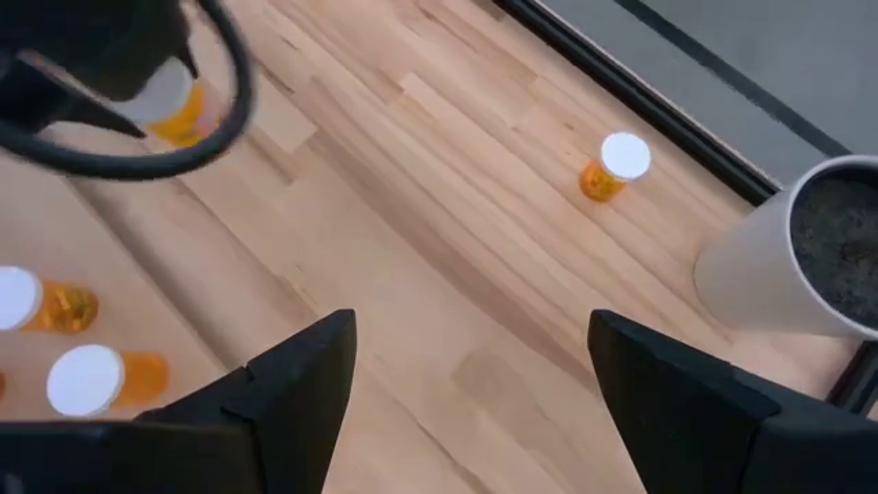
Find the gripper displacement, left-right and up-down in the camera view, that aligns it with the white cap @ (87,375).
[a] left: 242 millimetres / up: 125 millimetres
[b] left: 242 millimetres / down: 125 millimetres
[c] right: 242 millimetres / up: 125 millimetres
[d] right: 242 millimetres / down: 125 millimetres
b
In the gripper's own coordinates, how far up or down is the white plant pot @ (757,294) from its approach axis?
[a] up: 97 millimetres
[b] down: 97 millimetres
b
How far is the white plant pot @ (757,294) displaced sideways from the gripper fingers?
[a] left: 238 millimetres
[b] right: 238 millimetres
b
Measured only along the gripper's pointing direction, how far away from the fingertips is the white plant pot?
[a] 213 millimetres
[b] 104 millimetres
a
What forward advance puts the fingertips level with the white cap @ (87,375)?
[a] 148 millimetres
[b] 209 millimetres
a
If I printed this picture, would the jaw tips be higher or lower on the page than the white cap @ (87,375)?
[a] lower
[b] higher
b
